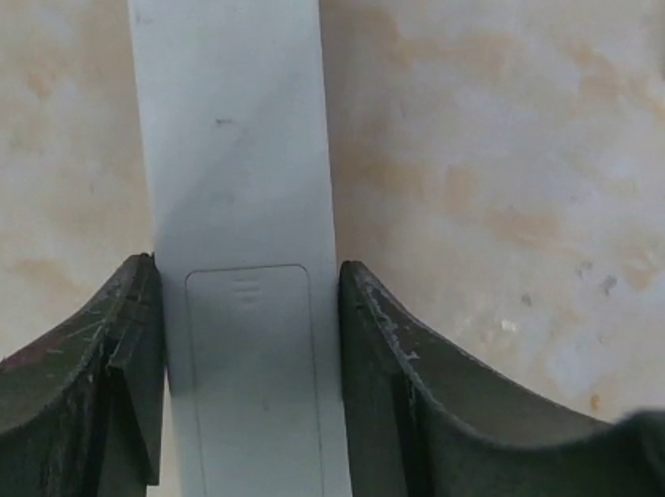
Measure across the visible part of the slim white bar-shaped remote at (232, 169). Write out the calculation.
Physical size ≈ 3.4 cm
Opposite edges: (147, 175), (327, 163)
Apparent size = √((327 - 147)² + (175 - 163)²) = 180 px
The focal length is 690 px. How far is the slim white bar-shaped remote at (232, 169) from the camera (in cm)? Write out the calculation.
Depth = focal length × physical size / apparent size = 690 × 3.4 / 180 = 13.0 cm
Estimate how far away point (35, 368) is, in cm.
8.7
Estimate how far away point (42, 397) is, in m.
0.08
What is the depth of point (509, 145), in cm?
16.0
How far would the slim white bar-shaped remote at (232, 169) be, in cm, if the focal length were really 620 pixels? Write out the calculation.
Depth = focal length × physical size / apparent size = 620 × 3.4 / 180 = 11.7 cm
